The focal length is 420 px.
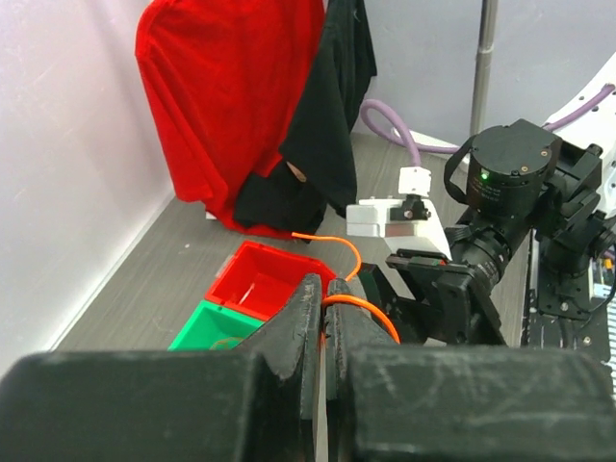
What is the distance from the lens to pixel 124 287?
76.9cm

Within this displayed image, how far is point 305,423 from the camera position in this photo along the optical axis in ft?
0.216

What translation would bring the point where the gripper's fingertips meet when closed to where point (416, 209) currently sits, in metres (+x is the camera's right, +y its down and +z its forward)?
(0.070, -0.034, 0.134)

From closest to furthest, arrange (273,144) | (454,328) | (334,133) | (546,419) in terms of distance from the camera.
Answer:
1. (546,419)
2. (454,328)
3. (334,133)
4. (273,144)

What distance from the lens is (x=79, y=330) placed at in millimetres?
723

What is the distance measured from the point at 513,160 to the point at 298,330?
26.4cm

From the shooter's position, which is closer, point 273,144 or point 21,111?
point 21,111

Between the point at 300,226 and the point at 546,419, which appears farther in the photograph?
the point at 300,226

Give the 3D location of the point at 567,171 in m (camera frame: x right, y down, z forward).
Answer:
(0.226, -0.052, 0.349)

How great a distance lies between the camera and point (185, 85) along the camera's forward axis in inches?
22.86

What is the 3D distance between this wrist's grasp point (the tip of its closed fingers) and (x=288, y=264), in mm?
515

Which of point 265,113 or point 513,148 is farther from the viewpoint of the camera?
point 265,113

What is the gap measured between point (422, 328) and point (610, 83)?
0.911ft

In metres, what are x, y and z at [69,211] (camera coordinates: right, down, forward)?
(-0.402, -0.033, 0.718)

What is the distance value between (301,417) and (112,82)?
82.9cm

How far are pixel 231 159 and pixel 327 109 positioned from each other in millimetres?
276

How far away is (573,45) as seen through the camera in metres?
0.686

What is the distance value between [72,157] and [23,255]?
17.5 cm

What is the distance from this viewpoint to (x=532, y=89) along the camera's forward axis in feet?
2.506

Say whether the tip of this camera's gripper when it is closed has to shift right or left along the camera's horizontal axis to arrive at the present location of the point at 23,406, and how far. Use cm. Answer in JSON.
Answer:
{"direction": "left", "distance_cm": 2.7}

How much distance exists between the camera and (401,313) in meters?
0.358

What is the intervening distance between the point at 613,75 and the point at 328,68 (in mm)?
272

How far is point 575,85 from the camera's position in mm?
731

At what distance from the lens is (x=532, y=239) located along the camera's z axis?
68.1cm

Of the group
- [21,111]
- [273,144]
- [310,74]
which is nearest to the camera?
[310,74]

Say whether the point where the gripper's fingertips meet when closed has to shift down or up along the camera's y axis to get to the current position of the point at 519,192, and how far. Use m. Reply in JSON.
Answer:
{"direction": "up", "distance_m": 0.047}

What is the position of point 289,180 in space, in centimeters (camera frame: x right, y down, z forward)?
(-3.4, -9.6, 79.2)
